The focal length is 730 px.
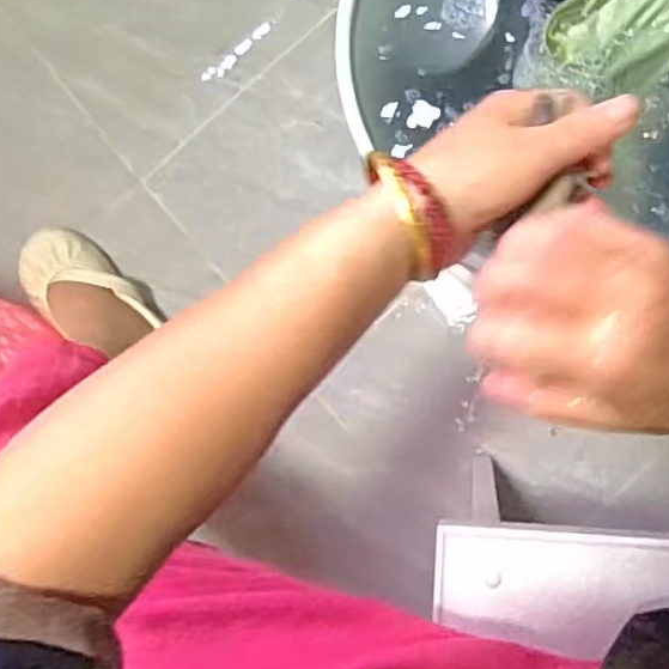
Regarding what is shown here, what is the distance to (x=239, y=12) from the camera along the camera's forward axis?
0.872 meters

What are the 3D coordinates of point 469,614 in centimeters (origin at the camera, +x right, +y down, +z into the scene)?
(10.2, 19.1, 54.4)

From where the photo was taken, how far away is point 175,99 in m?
0.886

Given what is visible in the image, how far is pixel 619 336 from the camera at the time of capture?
269 mm

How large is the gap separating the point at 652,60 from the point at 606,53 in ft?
0.104

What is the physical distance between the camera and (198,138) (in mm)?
885

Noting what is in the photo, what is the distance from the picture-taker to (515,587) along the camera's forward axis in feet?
1.779

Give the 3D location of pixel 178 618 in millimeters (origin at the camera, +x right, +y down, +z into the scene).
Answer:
(-75, 146, 450)

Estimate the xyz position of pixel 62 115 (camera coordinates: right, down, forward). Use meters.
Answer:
(-0.316, -0.275, 0.943)

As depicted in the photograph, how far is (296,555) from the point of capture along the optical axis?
0.862 metres

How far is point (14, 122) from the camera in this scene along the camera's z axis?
3.187ft

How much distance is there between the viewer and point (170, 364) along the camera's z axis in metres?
0.290

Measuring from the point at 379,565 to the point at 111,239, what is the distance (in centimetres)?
47.6

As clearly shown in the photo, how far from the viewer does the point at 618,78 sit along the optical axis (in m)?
0.439
